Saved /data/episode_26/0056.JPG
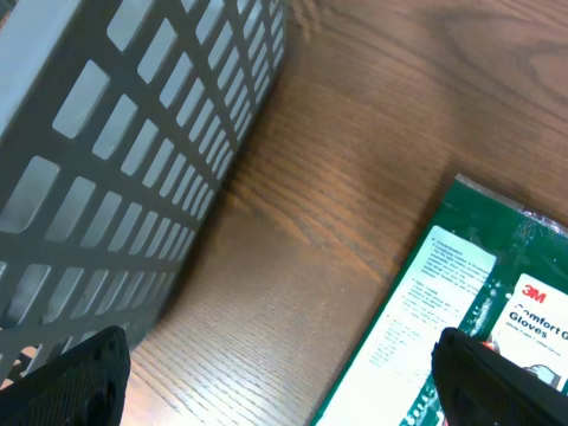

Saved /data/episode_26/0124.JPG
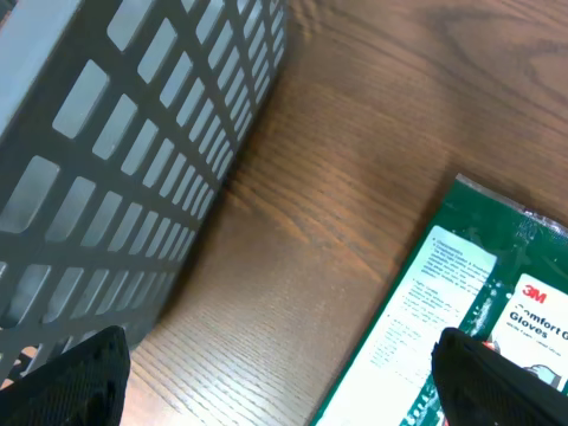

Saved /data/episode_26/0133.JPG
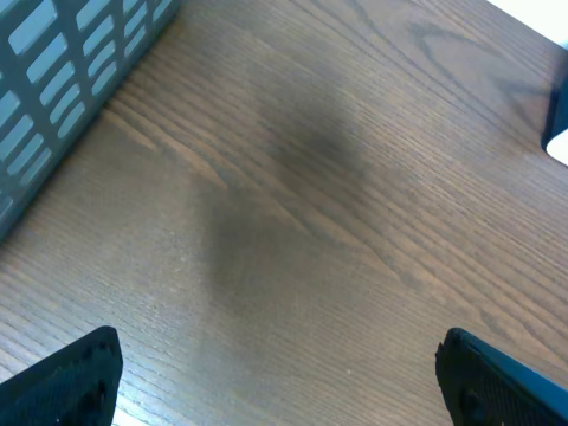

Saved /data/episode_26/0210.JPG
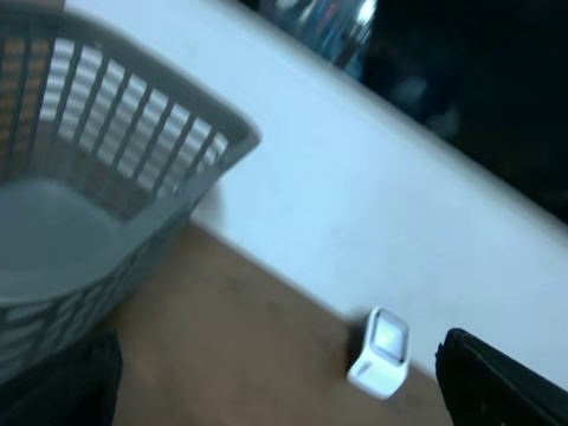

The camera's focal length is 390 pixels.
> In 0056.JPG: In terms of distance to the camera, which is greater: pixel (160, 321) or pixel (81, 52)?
My answer is pixel (160, 321).
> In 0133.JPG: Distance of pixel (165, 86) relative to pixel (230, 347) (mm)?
It's about 214 mm.
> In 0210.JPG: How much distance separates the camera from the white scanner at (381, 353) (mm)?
Maybe 645 mm.
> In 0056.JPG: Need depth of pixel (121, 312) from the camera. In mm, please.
Looks like 263 mm.
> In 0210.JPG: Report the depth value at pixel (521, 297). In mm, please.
Pixel (521, 297) sits about 707 mm away.
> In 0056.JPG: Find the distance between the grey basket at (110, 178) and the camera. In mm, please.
It's 177 mm away.
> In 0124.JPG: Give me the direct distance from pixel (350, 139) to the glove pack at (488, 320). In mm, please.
The distance is about 189 mm.
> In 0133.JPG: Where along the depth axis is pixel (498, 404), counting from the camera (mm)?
Close to 71 mm.
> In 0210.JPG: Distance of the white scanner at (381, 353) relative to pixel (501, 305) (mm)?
It comes to 262 mm.
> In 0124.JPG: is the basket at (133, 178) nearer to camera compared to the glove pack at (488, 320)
Yep.
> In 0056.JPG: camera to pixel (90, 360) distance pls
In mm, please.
Depth: 80 mm.
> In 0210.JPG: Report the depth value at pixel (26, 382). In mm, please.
It's about 66 mm away.
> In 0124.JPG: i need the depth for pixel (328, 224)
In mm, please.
348 mm or so.
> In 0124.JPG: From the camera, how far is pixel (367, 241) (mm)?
It's roughly 340 mm from the lens.
